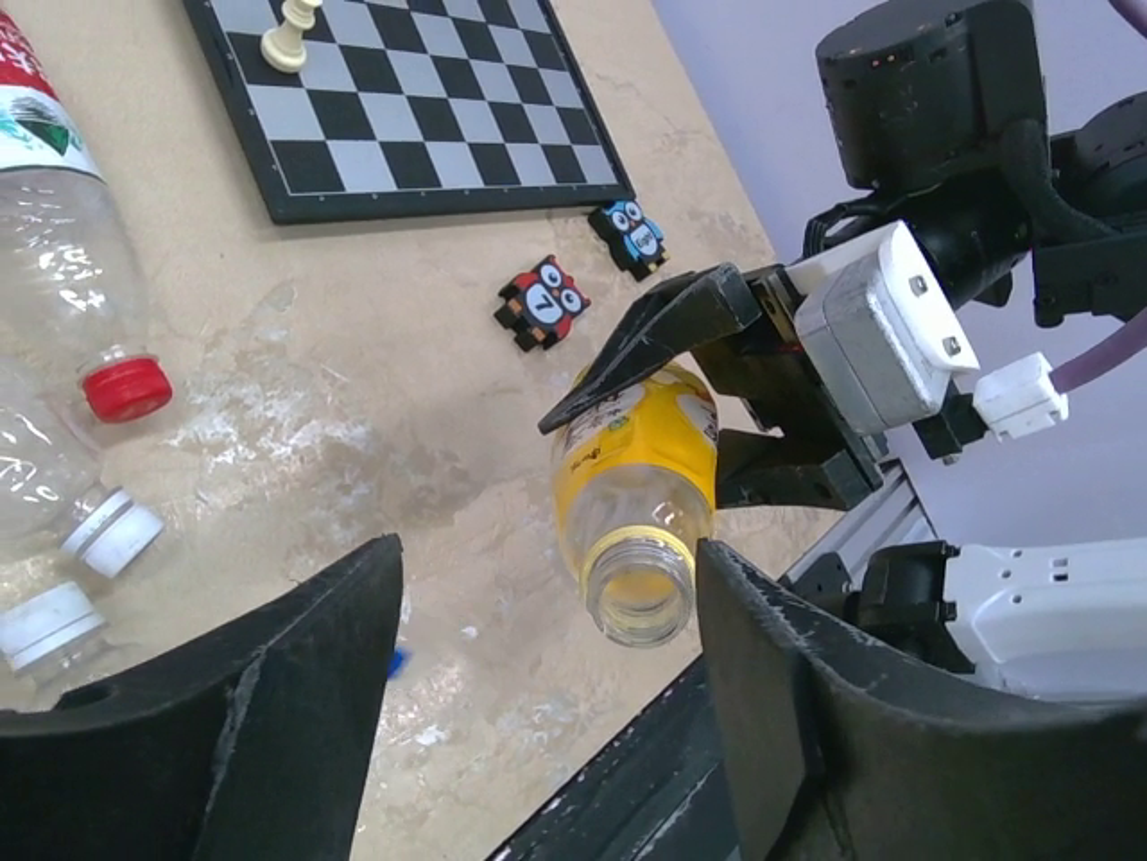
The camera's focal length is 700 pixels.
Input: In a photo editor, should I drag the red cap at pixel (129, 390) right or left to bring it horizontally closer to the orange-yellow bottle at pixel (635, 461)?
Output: Right
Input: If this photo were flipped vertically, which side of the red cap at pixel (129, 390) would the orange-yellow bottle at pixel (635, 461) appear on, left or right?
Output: Right
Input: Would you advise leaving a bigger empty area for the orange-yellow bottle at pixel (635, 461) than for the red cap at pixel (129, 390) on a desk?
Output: Yes
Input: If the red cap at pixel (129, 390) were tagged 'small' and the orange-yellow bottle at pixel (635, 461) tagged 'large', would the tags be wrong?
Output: No
